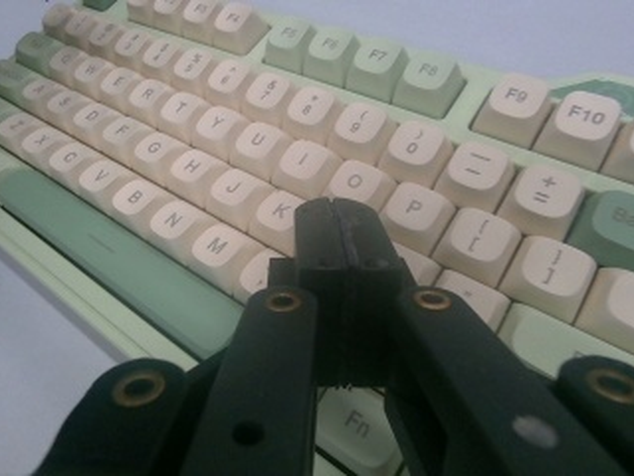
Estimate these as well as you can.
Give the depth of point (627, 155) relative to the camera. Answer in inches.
4.6 inches

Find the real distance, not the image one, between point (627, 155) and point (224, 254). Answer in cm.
11.1 centimetres

